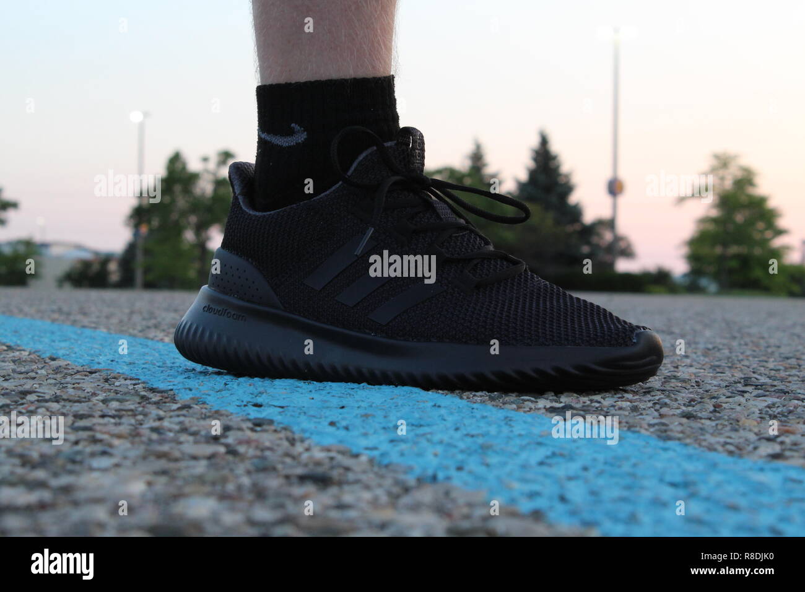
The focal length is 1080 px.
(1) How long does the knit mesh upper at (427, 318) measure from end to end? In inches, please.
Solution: 9.8 inches end to end.
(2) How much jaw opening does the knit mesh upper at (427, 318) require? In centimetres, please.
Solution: I'd put it at 11.6 centimetres.
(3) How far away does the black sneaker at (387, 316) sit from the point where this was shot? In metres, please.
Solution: Somewhere near 0.624 metres.
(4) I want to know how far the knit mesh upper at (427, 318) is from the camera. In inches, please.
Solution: Estimated at 24.3 inches.
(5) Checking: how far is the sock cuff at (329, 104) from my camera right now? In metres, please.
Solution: It's 0.654 metres away.
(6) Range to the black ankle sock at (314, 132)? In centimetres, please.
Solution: I'd say 65.9 centimetres.
